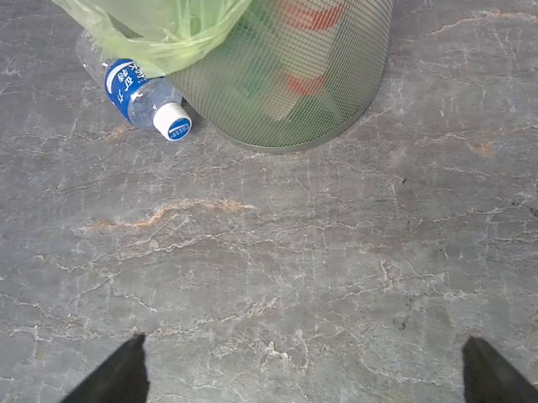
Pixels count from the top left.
Input: Fingertips to the blue label near (125, 76), what's the distance?
Output: 33.9 cm
Input: Which way is the bottle near (147, 99), left or right of the gripper jaws?
Output: Left
Input: Could you estimate how far the bottle near (147, 99) is from the camera?
Output: 35.9 cm
